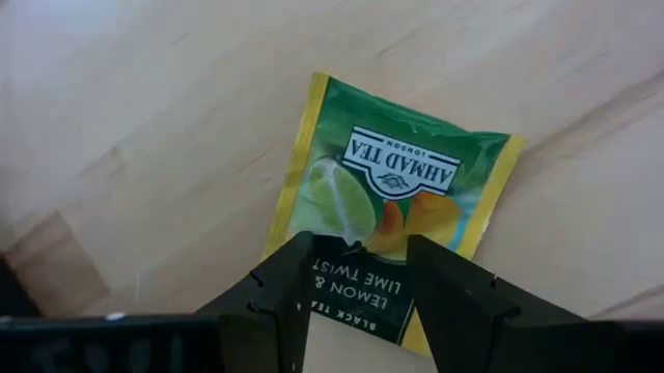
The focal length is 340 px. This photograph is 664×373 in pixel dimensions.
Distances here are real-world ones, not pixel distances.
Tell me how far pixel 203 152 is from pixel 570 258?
135mm

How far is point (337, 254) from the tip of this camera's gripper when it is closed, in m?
0.01

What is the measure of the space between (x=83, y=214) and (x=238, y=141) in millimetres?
72

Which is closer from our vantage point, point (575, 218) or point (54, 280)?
point (575, 218)

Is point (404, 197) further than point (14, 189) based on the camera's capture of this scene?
No

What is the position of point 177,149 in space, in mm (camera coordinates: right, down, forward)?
(-59, -15, 126)

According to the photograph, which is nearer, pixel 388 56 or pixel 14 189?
pixel 388 56

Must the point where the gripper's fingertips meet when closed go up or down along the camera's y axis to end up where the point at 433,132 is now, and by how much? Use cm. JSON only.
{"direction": "up", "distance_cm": 3.8}

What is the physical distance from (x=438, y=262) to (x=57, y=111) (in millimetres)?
149

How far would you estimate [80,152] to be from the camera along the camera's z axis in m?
0.13

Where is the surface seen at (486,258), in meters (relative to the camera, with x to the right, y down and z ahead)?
(0.053, 0.024, 0.117)

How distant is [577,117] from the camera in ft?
0.35

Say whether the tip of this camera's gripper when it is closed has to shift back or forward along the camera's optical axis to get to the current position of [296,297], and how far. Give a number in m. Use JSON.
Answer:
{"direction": "back", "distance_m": 0.034}

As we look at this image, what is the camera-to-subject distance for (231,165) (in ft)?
0.41

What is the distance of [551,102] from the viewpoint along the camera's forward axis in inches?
4.27

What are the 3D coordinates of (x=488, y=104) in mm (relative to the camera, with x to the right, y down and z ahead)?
(51, -28, 111)

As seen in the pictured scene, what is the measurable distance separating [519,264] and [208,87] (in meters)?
0.13

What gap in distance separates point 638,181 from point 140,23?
7.10 inches

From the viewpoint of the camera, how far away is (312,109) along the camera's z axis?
4.58 inches

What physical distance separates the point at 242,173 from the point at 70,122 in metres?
0.07

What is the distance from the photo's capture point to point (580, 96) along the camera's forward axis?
0.11 metres

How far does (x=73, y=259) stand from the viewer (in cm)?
13.6

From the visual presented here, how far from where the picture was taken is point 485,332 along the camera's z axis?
0.206ft

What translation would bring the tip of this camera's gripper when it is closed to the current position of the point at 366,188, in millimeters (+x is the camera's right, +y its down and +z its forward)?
(1, -20, 5)

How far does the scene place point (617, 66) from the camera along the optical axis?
0.344 feet
